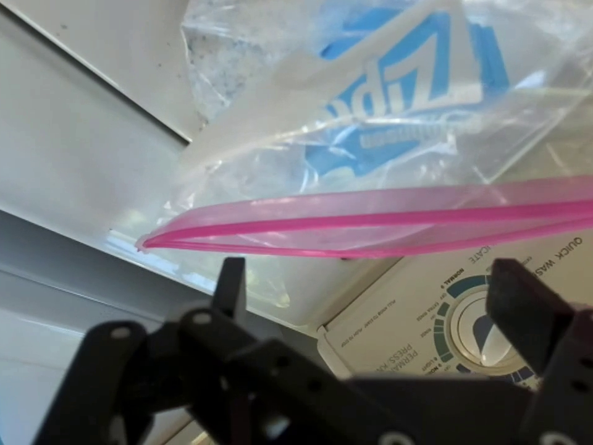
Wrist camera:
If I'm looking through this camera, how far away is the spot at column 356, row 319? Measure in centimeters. 40.9 cm
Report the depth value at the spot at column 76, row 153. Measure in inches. 8.9 in
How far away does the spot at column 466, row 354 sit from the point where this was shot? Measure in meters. 0.375 m
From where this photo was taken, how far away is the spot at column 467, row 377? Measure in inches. 3.9 in
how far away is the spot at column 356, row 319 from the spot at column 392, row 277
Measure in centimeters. 4.9 cm
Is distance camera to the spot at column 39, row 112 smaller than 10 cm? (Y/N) N
